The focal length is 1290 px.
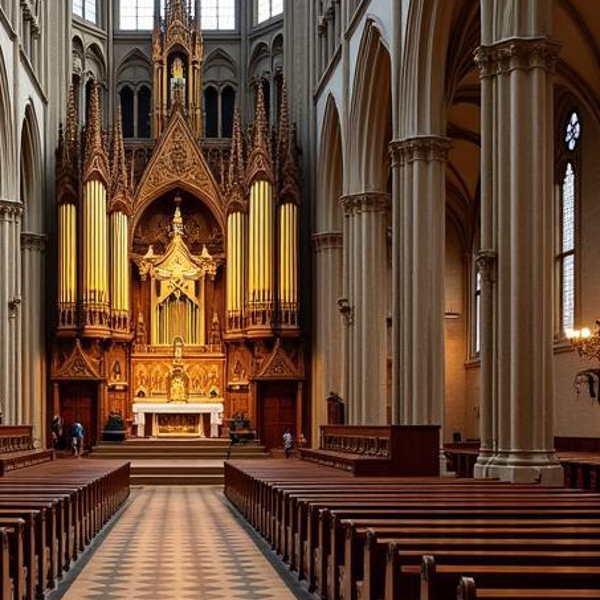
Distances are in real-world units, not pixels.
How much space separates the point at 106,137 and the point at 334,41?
9.58 m

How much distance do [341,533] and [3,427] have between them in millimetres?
17089

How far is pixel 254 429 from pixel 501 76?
22.0 meters

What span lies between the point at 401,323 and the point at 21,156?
14.2 metres

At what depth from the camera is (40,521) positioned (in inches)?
434

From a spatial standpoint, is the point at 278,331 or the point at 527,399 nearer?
the point at 527,399

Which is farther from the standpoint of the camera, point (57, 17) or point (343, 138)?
point (57, 17)

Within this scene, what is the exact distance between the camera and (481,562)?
693cm

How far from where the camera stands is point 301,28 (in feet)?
123

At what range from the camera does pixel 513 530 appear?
8686 mm

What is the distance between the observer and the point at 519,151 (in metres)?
17.0

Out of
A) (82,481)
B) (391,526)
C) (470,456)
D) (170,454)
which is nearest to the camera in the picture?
(391,526)

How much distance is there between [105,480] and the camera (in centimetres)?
1986

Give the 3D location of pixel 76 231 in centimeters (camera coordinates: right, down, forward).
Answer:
(-651, -199, 3710)

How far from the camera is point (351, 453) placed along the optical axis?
2432cm

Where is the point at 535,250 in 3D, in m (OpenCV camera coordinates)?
(2.99, -0.64, 16.81)

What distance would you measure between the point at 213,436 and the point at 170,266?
531 cm

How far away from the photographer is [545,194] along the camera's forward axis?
1694 centimetres

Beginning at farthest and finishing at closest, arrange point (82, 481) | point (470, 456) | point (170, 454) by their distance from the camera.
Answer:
point (170, 454) → point (470, 456) → point (82, 481)

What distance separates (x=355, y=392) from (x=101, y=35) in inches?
677

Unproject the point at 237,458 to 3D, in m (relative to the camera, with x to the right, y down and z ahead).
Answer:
(-1.66, 4.17, 34.37)

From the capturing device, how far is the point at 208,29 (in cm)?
4146
